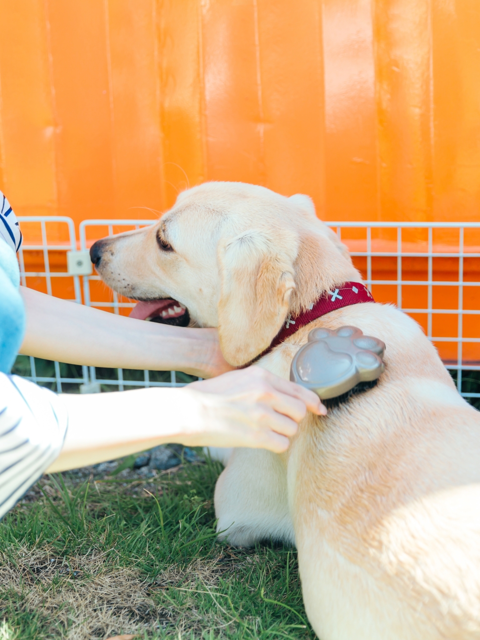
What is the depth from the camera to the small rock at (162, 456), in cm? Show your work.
Edges: (149, 461), (181, 461)
Actual size across the view ≈ 10.6 cm
Apparent size = 181 - 149 = 32 px
Focal length ≈ 770 px
Distance = focal length · actual size / apparent size = 770 · 10.6 / 32 = 255.1 cm
